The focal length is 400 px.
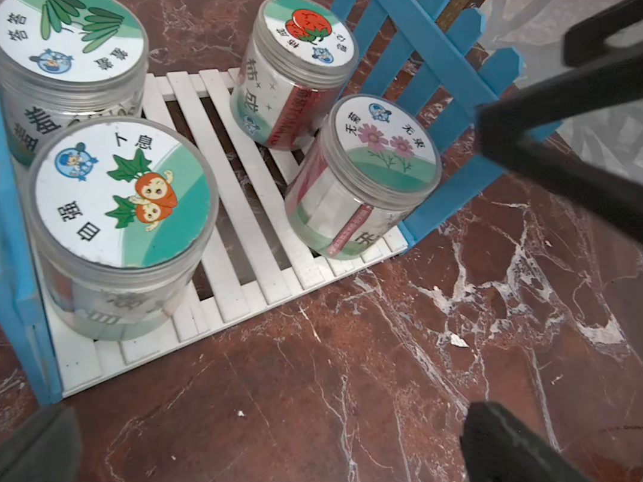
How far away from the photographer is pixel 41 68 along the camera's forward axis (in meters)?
0.179

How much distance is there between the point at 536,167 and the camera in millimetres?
128

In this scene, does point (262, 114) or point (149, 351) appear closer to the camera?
point (149, 351)

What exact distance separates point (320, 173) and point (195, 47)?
228 mm

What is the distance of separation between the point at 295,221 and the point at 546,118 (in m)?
0.207

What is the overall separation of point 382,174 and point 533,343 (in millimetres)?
243

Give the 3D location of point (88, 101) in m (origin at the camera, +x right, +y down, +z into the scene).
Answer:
(-0.124, -0.069, 0.194)

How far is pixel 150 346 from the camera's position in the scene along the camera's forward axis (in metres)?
0.231

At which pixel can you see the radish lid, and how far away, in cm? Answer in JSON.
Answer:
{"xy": [123, 193], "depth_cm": 17.2}

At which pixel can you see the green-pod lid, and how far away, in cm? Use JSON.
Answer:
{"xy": [65, 32], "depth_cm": 19.5}

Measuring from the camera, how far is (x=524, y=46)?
69.6 centimetres

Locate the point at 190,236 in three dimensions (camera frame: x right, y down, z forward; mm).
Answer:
(-61, -2, 178)

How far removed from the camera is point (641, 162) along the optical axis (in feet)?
2.088

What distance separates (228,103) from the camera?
1.133 ft

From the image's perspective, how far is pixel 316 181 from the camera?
0.885ft

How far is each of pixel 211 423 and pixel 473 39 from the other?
0.289 m

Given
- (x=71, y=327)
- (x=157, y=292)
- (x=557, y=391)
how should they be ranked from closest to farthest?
(x=157, y=292)
(x=71, y=327)
(x=557, y=391)

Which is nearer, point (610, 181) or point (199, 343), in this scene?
point (610, 181)

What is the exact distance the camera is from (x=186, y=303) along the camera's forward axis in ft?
0.821
